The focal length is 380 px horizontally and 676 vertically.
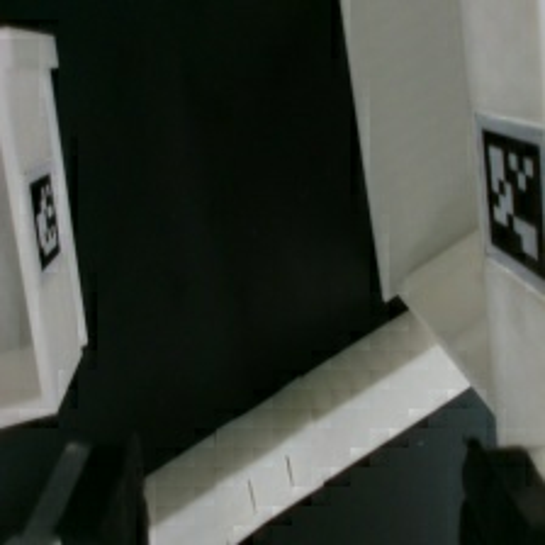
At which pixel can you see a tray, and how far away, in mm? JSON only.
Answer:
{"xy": [30, 220], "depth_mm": 148}

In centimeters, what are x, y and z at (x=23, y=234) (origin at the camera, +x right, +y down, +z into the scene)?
(-9.5, -0.7, 14.5)

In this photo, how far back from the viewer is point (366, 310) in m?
0.220

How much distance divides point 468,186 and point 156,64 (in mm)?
171

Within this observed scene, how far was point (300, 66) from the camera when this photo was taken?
0.632ft

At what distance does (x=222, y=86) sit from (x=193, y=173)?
2.8 centimetres

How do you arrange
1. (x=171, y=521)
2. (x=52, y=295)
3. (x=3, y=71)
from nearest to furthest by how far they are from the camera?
(x=3, y=71)
(x=52, y=295)
(x=171, y=521)

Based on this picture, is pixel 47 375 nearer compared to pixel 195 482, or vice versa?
pixel 47 375

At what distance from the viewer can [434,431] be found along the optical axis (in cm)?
23.8

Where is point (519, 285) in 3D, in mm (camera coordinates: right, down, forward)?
(72, 3, 114)

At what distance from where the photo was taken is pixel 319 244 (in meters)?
0.209

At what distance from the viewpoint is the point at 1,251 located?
182 mm

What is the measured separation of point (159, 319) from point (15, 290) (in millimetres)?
67

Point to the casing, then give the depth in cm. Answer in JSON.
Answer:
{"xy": [463, 147], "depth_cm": 21.4}

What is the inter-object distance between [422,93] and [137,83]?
145 millimetres

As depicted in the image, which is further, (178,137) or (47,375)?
(178,137)

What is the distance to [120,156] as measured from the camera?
0.185 meters

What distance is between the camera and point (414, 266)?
0.220 meters

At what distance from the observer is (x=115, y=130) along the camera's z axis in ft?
0.599
